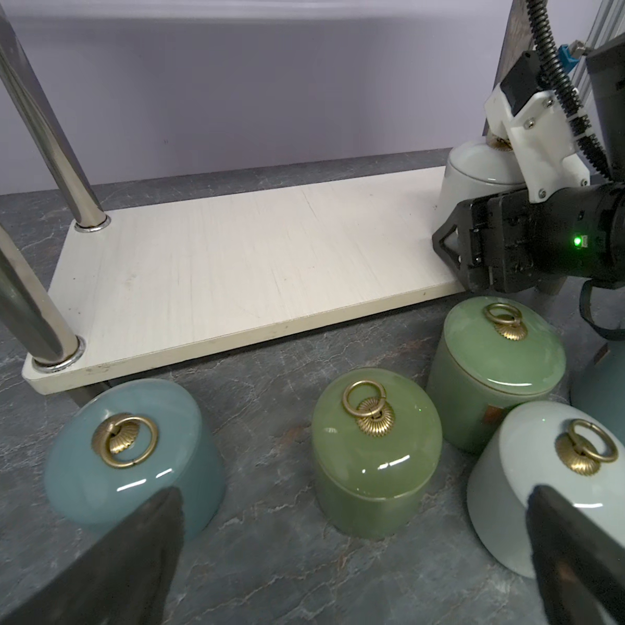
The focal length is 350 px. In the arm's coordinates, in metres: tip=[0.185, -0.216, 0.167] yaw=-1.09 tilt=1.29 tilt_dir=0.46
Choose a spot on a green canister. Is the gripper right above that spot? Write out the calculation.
Green canister: at (375, 422)
Where the gripper would land: (327, 613)
Gap right in the image ≈ 0.021 m
Gap up in the image ≈ 0.064 m
Image right, in the arm's axes = (cos(yaw), sin(yaw)) = (cos(-1.09), sin(-1.09)) = (0.462, -0.887)
Image up, in the arm's axes = (-sin(yaw), cos(yaw)) = (0.887, 0.462)
Move = gap right × image right + gap up × image up = 0.021 × (0.462, -0.887) + 0.064 × (0.887, 0.462) = (0.066, 0.011) m
Target = tip + move = (0.185, -0.216) + (0.066, 0.011) = (0.251, -0.205) m
Length of the move = √(0.066² + 0.011²) = 0.067 m
Lined up (within 0.02 m)? 0.067 ≥ 0.02, so no
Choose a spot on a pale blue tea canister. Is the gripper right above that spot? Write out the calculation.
Pale blue tea canister: at (135, 444)
Where the gripper would land: (327, 613)
Gap right in the image ≈ -0.102 m
Gap up in the image ≈ 0.052 m
Image right, in the arm's axes = (cos(yaw), sin(yaw)) = (cos(-1.09), sin(-1.09)) = (0.462, -0.887)
Image up, in the arm's axes = (-sin(yaw), cos(yaw)) = (0.887, 0.462)
Move = gap right × image right + gap up × image up = -0.102 × (0.462, -0.887) + 0.052 × (0.887, 0.462) = (-0.001, 0.114) m
Target = tip + move = (0.185, -0.216) + (-0.001, 0.114) = (0.184, -0.102) m
Length of the move = √((-0.001)² + 0.114²) = 0.114 m
Lined up (within 0.02 m)? 0.114 ≥ 0.02, so no
